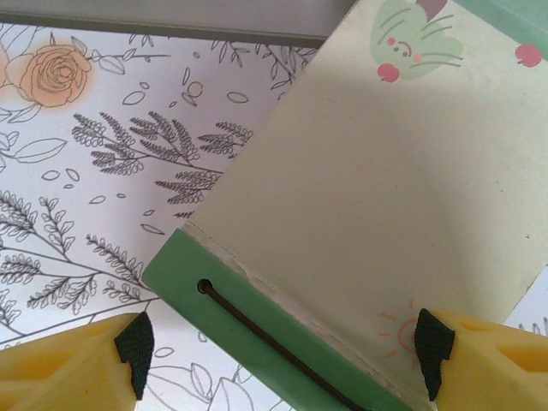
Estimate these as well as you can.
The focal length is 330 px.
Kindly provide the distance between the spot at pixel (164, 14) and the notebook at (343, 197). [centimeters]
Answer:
~10.7 cm
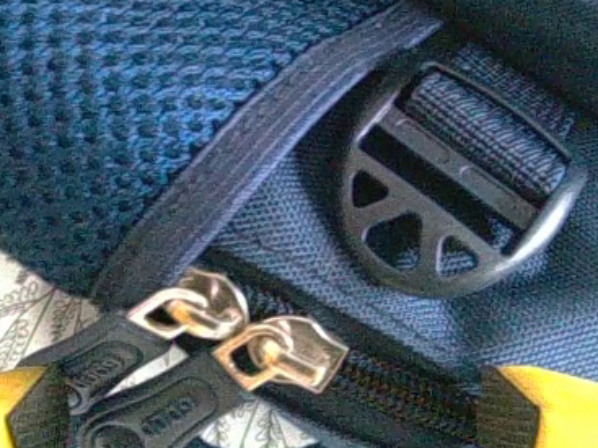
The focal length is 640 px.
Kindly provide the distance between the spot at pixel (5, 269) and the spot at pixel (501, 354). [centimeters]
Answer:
~13.0 cm
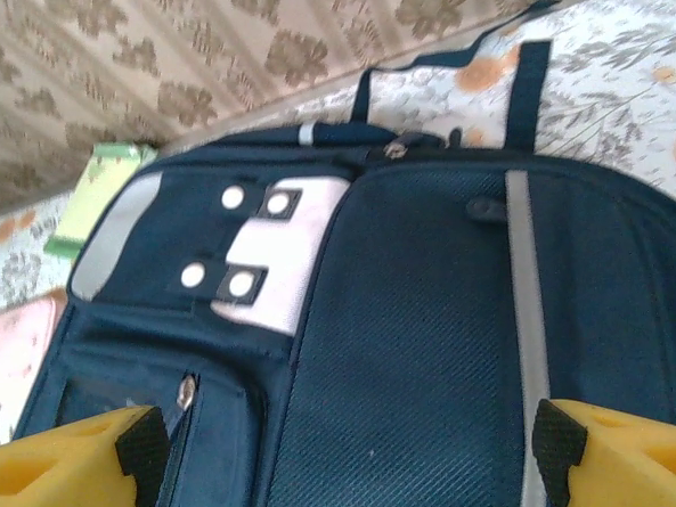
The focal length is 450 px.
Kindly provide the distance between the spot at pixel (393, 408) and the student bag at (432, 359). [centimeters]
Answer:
~2.8 cm
